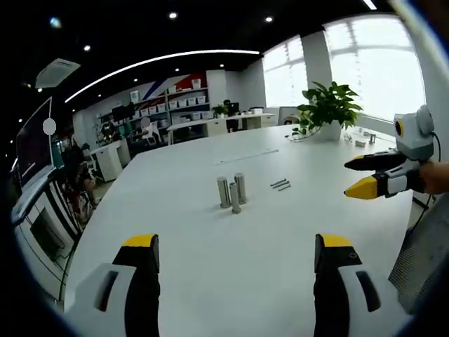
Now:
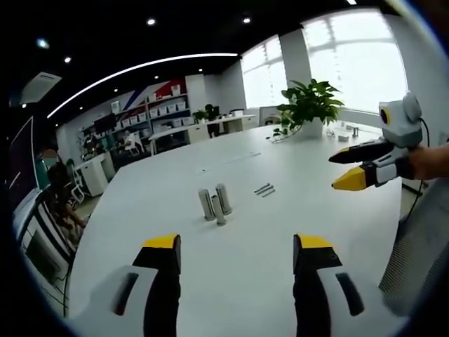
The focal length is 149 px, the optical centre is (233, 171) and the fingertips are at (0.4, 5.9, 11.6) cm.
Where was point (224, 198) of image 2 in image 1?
[241, 187]
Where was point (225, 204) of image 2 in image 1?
[242, 194]
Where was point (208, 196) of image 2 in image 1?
[226, 184]
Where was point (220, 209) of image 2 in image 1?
[237, 198]
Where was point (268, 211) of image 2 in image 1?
[283, 205]
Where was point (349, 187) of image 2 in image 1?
[360, 195]
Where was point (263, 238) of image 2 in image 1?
[277, 229]
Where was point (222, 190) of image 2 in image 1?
[241, 179]
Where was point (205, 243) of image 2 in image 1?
[219, 230]
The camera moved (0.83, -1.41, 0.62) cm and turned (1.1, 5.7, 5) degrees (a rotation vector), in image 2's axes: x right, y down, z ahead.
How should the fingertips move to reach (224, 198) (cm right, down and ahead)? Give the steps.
Match in image 1: (241, 187)
Lens distortion: small
Without the rotation = (241, 187) rotated by (-1.1, -5.7, -5) degrees = (228, 190)
Disparity in y = 190 - 198 = -8 px, too small to triangulate
Depth by eye ≈ 29.1 cm
Right of the camera = (x - centre x) · depth / focal length = (224 - 233) · 29.1 / 149 = -1.8 cm
Down from the camera = (y - centre y) · depth / focal length = (198 - 171) · 29.1 / 149 = 5.3 cm
Offset = (right, down, depth) - fingertips = (-1.8, 5.3, 29.1) - (0.4, 5.9, 11.6) = (-2.2, -0.6, 17.5) cm
If I closed now, would that point be between the fingertips? no
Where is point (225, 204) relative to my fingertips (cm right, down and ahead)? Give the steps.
Match in image 1: (242, 194)
Lens distortion: small
Without the rotation = (242, 194) rotated by (-1.1, -5.7, -5) degrees = (229, 197)
Disparity in y = 197 - 204 = -7 px, too small to triangulate
Depth by eye ≈ 29.6 cm
Right of the camera ≈ -1.6 cm
Down from the camera ≈ 6.8 cm
Offset = (right, down, depth) - fingertips = (-1.6, 6.8, 29.6) - (0.4, 5.9, 11.6) = (-2.0, 0.9, 18.0) cm
If I closed now, would that point be between the fingertips? no
